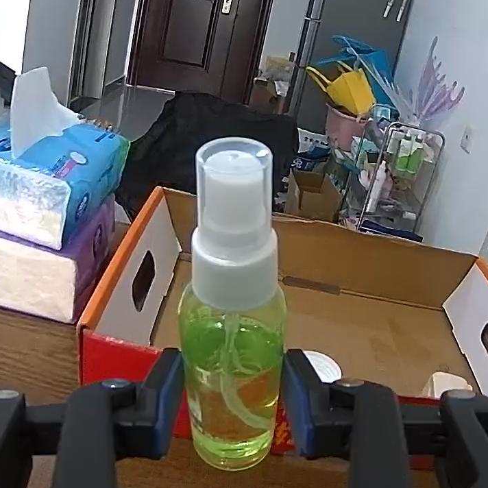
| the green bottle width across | 27 mm. |
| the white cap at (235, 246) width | 17 mm. |
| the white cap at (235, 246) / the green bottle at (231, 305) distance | 16 mm. |
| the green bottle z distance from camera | 123 mm. |
